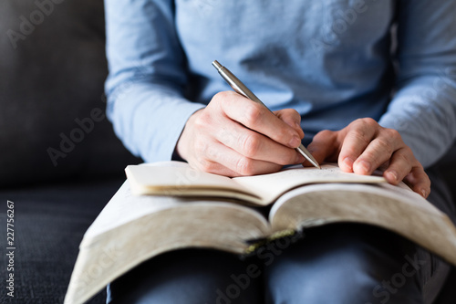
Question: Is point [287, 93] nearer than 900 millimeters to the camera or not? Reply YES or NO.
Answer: YES

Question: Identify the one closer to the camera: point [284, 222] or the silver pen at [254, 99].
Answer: point [284, 222]

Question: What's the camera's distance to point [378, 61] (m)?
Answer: 0.721 meters

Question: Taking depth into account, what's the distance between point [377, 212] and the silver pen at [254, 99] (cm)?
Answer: 15.8 centimeters

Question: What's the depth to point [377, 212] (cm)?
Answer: 45.0 centimeters

